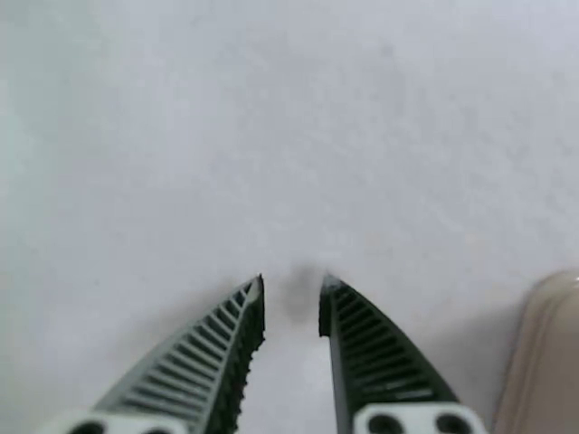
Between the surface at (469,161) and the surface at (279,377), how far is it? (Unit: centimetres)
9.1 centimetres.

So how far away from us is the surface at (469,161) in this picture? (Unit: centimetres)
12.4 centimetres.

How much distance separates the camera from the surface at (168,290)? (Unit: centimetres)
13.3 centimetres.

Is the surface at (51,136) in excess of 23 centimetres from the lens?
No.

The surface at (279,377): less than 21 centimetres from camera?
Yes.

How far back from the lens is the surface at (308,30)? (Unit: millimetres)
123 millimetres.

